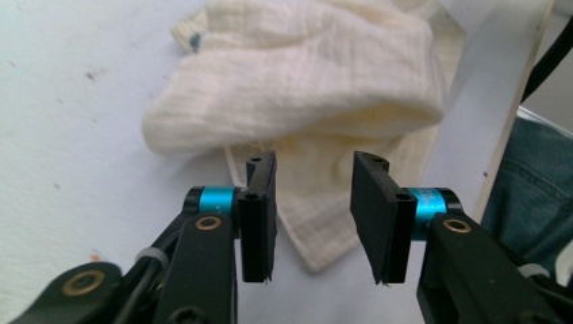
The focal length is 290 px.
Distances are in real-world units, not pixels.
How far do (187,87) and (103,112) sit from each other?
73mm

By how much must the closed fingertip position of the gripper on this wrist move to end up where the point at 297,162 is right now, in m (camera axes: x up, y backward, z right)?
(0.007, -0.053, -0.003)

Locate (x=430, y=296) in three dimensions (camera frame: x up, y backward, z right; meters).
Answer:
(-0.033, -0.071, 0.035)

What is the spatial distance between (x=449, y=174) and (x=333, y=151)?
78 millimetres

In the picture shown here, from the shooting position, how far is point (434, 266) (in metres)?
0.07

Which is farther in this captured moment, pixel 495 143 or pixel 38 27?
pixel 38 27

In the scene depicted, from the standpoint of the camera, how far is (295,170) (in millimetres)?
166

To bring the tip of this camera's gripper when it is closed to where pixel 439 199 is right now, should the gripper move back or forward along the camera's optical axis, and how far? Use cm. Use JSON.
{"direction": "back", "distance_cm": 3.3}

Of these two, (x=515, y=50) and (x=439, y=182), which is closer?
(x=439, y=182)

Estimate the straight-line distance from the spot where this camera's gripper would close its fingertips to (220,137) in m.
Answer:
0.06

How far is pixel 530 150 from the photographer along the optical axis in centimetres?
28.0

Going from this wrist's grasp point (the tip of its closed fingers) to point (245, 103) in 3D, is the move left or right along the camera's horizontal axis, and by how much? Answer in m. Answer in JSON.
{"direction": "left", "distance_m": 0.029}

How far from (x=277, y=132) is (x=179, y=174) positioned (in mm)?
68

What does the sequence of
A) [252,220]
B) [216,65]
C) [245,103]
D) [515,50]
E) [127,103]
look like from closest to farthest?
[252,220] < [245,103] < [216,65] < [127,103] < [515,50]

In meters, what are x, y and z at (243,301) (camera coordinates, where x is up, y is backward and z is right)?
(-0.066, -0.138, -0.020)

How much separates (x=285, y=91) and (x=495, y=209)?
0.25 metres

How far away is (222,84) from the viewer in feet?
0.50

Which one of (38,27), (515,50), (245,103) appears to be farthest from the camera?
(515,50)

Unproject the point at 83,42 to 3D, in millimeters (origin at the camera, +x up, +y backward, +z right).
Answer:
(93, -226, -158)

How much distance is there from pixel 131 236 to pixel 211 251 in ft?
0.36

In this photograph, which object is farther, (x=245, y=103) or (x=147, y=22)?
(x=147, y=22)

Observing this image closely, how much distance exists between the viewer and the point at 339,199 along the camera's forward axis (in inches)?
6.39

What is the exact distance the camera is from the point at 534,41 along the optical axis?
26.6cm

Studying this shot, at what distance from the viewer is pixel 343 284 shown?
14.5 centimetres

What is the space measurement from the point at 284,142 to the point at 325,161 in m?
0.03

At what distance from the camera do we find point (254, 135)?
141 mm

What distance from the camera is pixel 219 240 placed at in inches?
2.53
